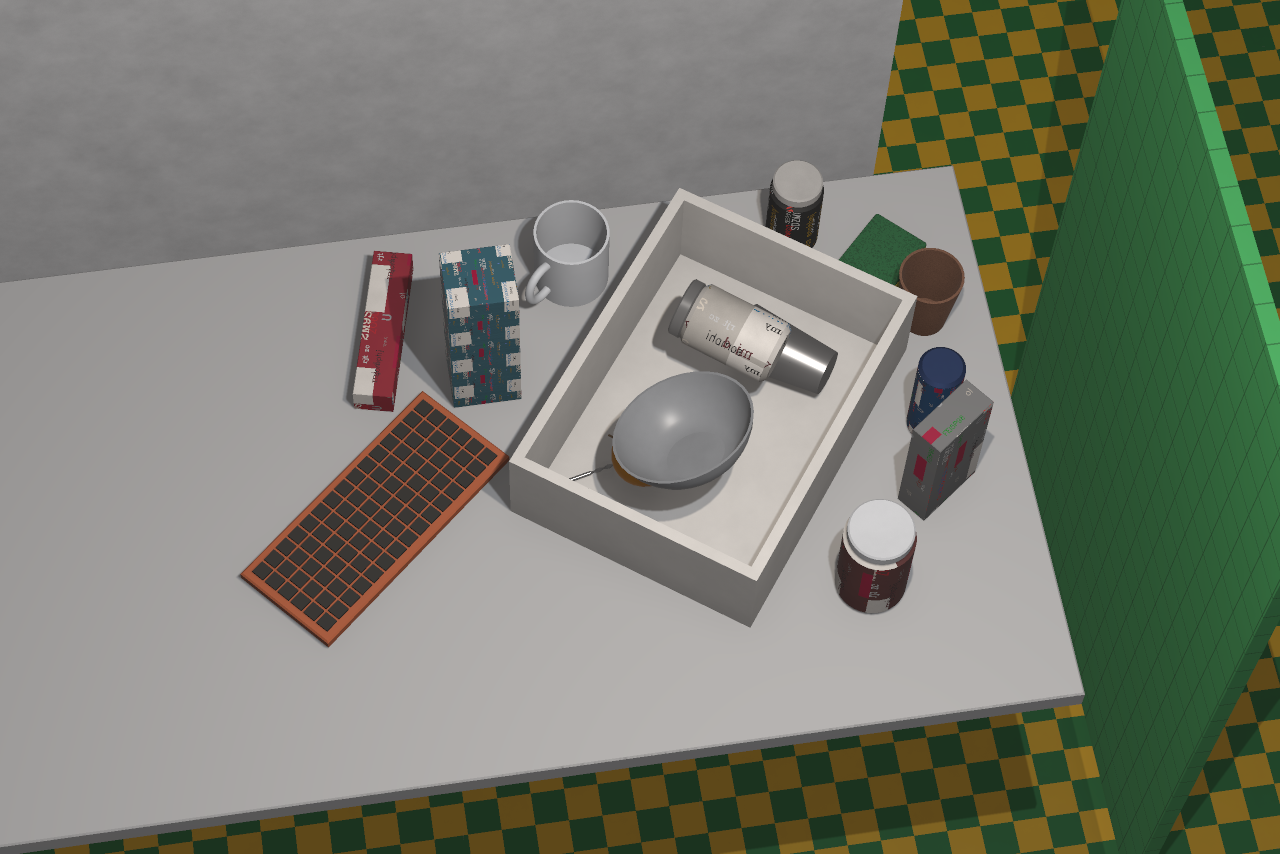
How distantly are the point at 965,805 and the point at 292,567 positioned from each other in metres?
1.07

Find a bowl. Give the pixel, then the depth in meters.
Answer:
(684, 430), 3.254 meters

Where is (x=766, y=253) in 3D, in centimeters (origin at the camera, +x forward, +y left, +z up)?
(335.6, -14.4, 19.7)

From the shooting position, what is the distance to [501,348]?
325.0 centimetres

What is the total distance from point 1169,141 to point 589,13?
0.82m

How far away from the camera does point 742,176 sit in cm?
404.9

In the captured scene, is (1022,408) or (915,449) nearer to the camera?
(915,449)

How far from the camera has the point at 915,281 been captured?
3.40 m

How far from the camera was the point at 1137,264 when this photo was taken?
337.1cm

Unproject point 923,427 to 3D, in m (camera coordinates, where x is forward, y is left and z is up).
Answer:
(3.166, -0.304, -0.001)

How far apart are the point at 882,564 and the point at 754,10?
89.1 cm

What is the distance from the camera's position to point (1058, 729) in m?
3.90

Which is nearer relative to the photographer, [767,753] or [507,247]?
[507,247]

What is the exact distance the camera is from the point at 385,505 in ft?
10.74

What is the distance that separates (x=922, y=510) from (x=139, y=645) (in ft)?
2.87

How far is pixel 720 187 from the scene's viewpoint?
4064mm

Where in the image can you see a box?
[383, 331]

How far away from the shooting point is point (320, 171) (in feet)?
12.71

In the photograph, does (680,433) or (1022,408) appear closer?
(680,433)
